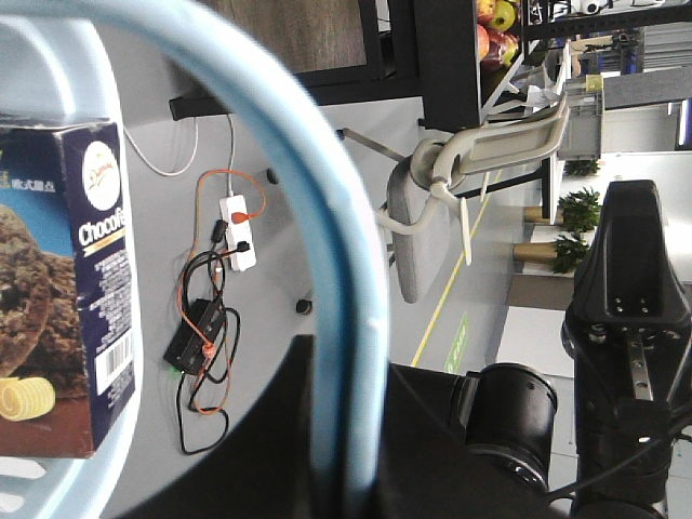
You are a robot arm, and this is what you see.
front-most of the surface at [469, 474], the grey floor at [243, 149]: surface at [469, 474]
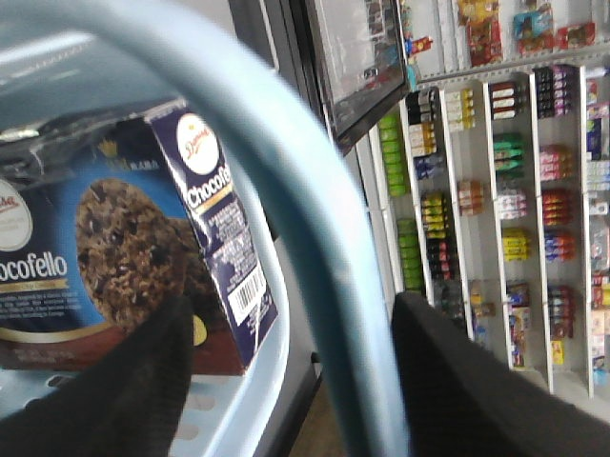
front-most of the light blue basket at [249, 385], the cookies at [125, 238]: cookies
